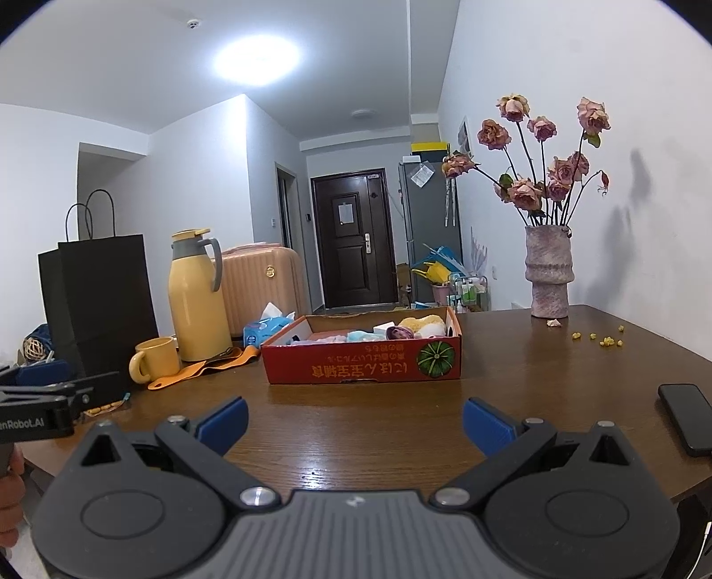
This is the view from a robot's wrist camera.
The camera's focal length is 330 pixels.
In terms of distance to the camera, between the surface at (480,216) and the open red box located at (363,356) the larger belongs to the surface at (480,216).
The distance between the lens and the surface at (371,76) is 8.7 ft.
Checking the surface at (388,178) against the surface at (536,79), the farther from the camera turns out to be the surface at (388,178).
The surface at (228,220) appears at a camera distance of 9.6 ft.
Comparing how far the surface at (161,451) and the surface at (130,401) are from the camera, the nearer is the surface at (161,451).
